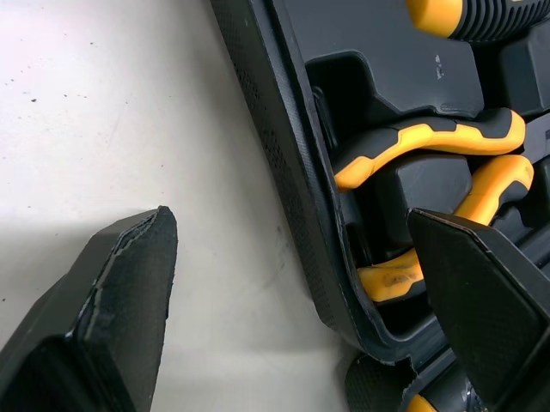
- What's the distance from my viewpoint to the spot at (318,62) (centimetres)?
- 9.0 centimetres.
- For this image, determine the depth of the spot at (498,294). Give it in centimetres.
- 6.4 centimetres.
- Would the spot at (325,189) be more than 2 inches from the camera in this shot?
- Yes.
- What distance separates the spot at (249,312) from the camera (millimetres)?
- 115 millimetres.
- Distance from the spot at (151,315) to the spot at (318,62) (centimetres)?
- 7.5 centimetres.
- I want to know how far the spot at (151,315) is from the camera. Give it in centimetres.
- 7.4 centimetres.
